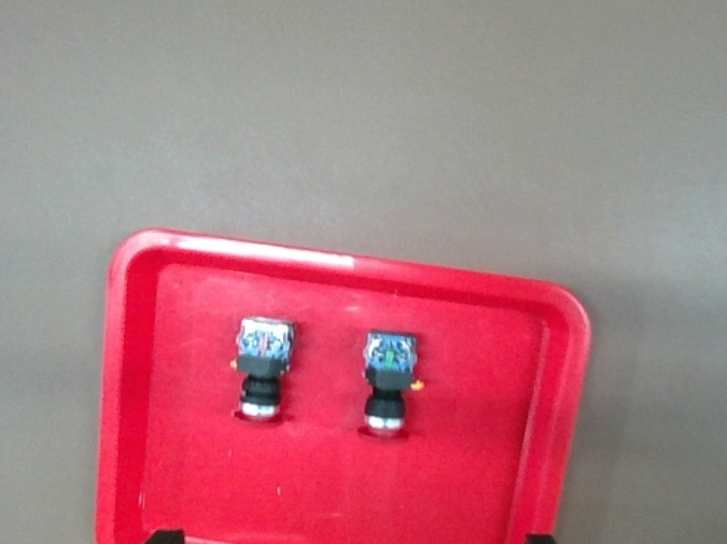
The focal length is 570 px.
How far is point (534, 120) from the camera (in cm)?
39.3
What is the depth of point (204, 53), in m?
0.393
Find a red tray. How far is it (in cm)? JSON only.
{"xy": [308, 513], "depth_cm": 44.5}
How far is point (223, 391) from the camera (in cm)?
43.2
